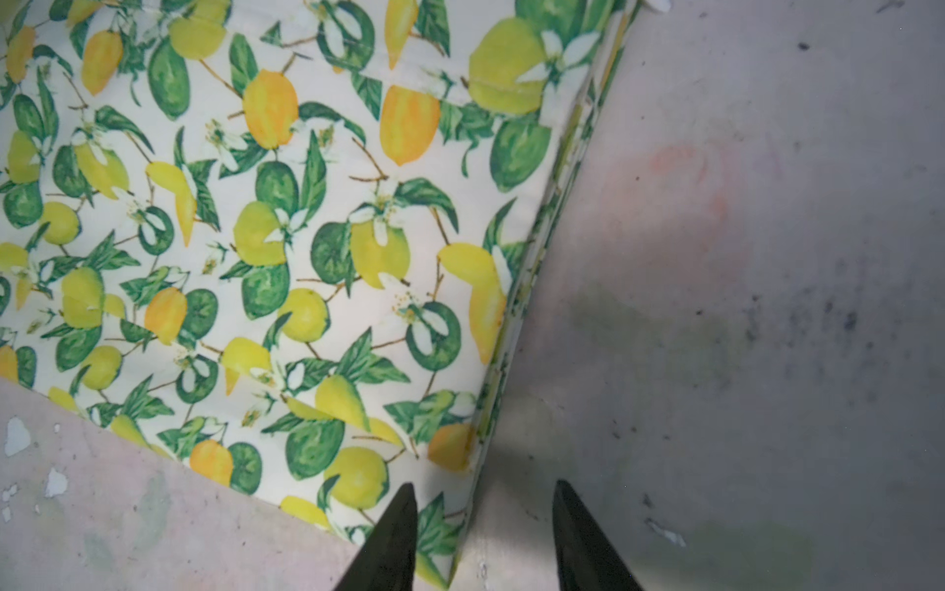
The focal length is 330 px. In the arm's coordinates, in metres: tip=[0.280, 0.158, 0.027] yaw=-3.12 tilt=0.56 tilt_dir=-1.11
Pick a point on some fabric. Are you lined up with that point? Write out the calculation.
Fabric: pixel (287, 179)
Going straight down, the gripper lands at: (489, 470)
Error right in the picture ≈ -0.071 m
Error up in the picture ≈ 0.093 m
Picture right, in the arm's axes = (cos(yaw), sin(yaw)) = (cos(-3.12), sin(-3.12)) = (-1.000, -0.022)
Picture up, in the arm's axes = (-sin(yaw), cos(yaw)) = (0.022, -1.000)
Move = error right × picture right + error up × picture up = -0.071 × (-1.000, -0.022) + 0.093 × (0.022, -1.000) = (0.073, -0.091) m
New position = tip + move = (0.280, 0.158) + (0.073, -0.091) = (0.353, 0.067) m
Distance to move = √(0.073² + (-0.091)²) = 0.117 m
Lined up (within 0.02 m)? 0.117 ≥ 0.02, so no
